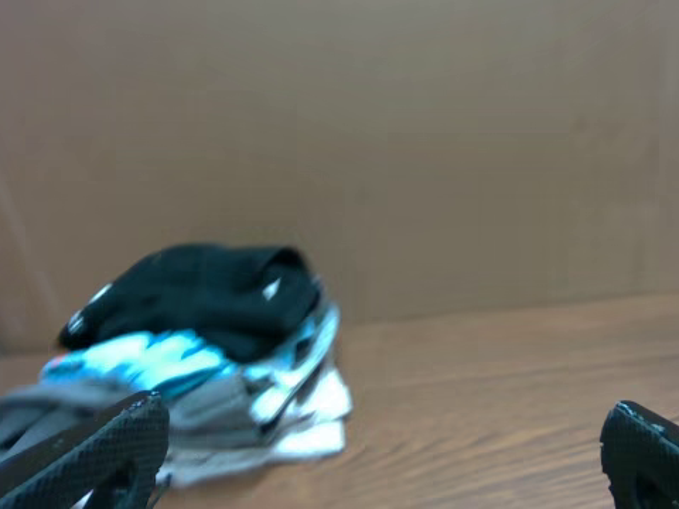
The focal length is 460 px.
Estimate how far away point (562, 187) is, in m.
0.59
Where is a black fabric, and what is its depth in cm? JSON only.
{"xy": [191, 289], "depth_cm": 44.1}
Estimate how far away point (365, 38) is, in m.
0.52
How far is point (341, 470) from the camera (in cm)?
38.3
